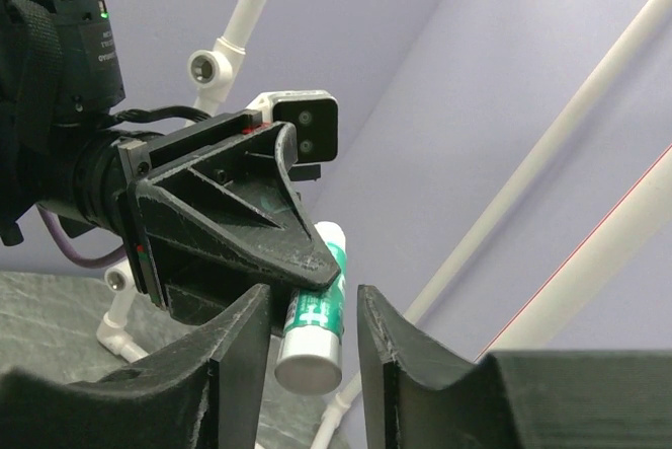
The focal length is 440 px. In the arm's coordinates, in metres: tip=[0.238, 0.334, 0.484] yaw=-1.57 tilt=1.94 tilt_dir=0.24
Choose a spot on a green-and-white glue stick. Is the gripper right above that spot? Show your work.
Green-and-white glue stick: at (307, 372)
Going straight down, the gripper lands at: (314, 296)
Offset right in the image ≈ 0.003 m
Offset up in the image ≈ -0.028 m
Image right, in the arm's axes = (cos(yaw), sin(yaw)) = (cos(-1.57), sin(-1.57)) = (0.001, -1.000)
Image up, in the arm's axes = (-sin(yaw), cos(yaw)) = (1.000, 0.001)
Move = offset right * image right + offset up * image up = 0.003 * (0.001, -1.000) + (-0.028) * (1.000, 0.001) = (-0.028, -0.003) m
Target = tip + move = (0.238, 0.334) + (-0.028, -0.003) = (0.210, 0.331) m
Distance to move = sqrt((-0.028)^2 + (-0.003)^2) = 0.028 m
Lined up (within 0.02 m)? 0.028 >= 0.02, so no
